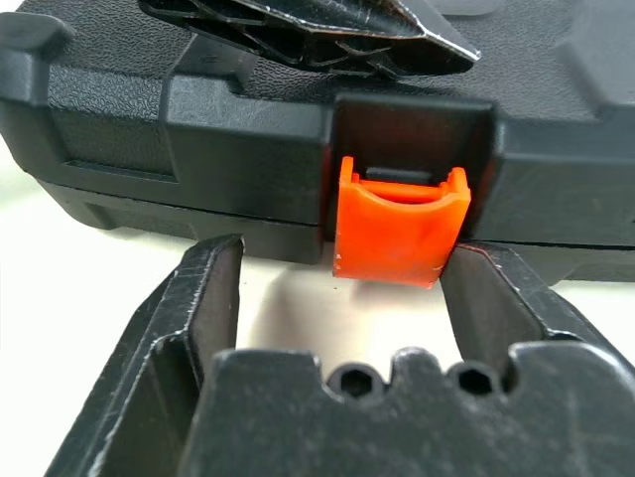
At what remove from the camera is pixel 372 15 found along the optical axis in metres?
0.074

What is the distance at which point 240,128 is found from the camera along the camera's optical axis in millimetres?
82

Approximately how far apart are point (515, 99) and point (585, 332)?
0.161 ft

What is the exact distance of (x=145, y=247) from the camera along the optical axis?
0.444 feet

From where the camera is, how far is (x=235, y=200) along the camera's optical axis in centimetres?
9.8

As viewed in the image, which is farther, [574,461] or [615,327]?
[615,327]

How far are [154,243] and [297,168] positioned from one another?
0.074 m

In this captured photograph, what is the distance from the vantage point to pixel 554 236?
0.091m

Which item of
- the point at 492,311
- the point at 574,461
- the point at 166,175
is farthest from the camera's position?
the point at 166,175

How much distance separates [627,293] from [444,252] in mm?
75

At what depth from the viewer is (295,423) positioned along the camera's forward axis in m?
0.048

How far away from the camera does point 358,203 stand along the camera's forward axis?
85 mm

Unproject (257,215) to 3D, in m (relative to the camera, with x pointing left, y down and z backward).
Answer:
(0.014, -0.006, -0.100)

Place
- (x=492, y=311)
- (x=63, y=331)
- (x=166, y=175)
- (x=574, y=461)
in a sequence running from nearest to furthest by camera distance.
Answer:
(x=574, y=461)
(x=492, y=311)
(x=166, y=175)
(x=63, y=331)

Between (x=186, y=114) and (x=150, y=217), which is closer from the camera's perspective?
(x=186, y=114)

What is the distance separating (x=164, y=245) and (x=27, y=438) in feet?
0.213

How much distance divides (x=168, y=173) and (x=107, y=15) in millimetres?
50

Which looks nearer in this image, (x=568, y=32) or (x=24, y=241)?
(x=568, y=32)

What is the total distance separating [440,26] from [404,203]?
0.036 metres

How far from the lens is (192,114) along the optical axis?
0.275 ft

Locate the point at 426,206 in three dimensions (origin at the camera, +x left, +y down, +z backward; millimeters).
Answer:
(-24, -7, -84)

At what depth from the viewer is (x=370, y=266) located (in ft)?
0.323

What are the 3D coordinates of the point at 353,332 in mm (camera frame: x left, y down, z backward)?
(-12, 28, -117)
